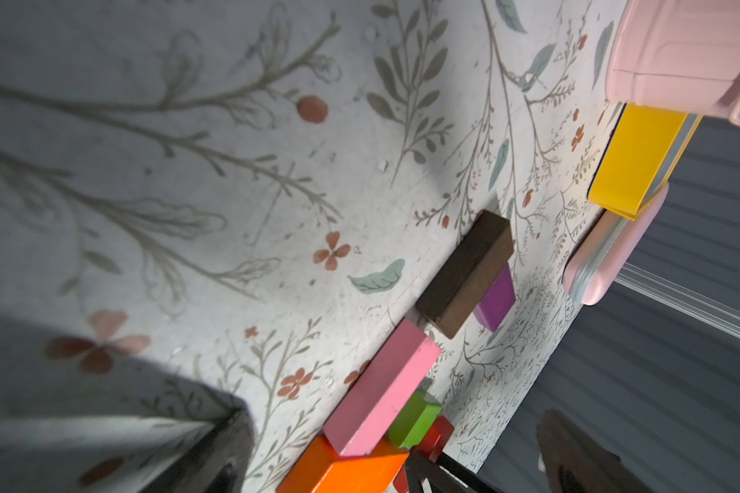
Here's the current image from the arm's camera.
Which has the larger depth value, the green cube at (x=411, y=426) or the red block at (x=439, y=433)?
The red block is more distant.
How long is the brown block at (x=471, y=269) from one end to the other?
Around 60 mm, longest side.
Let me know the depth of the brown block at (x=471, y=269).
Roughly 139 mm from the viewpoint.
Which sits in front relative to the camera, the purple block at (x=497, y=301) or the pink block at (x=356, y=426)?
The pink block is nearer the lens.
